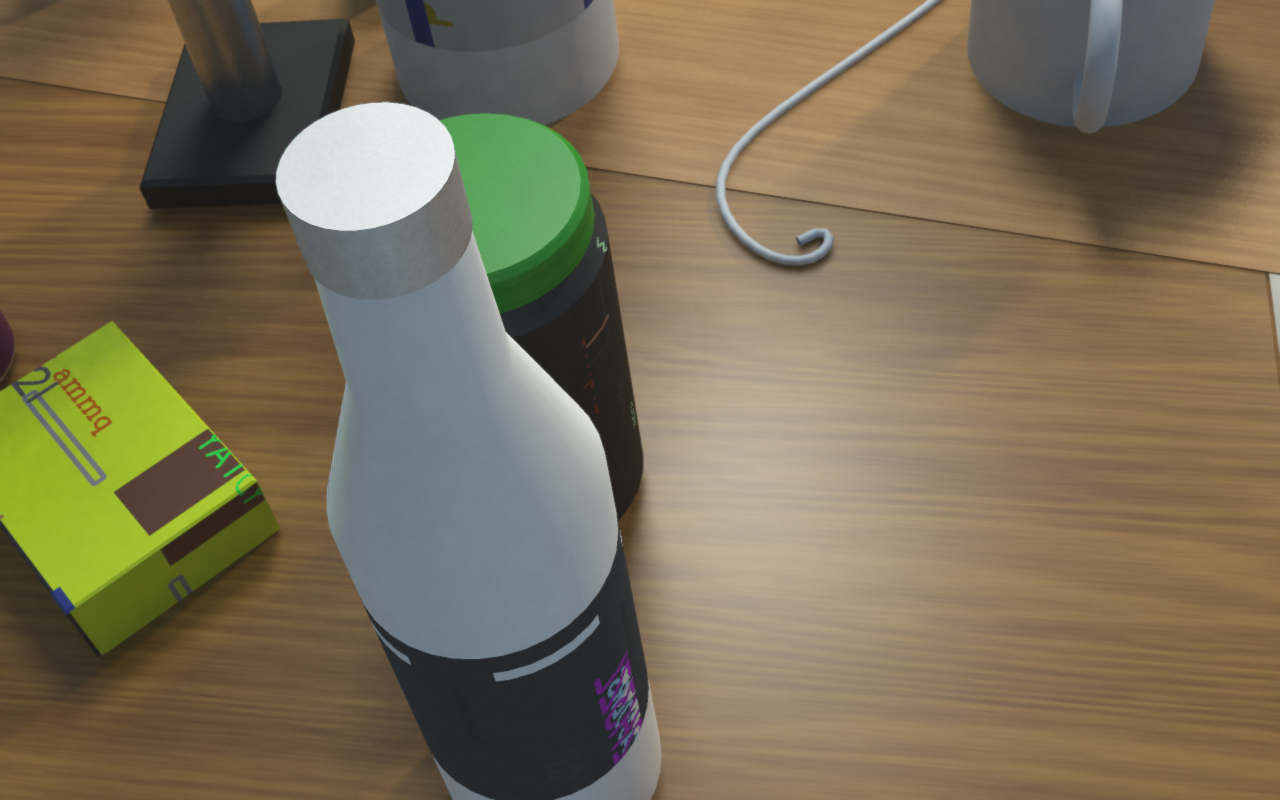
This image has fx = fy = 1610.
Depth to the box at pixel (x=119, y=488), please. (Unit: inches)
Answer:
19.2 in
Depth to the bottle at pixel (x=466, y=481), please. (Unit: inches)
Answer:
12.1 in
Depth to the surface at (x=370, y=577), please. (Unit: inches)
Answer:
12.8 in
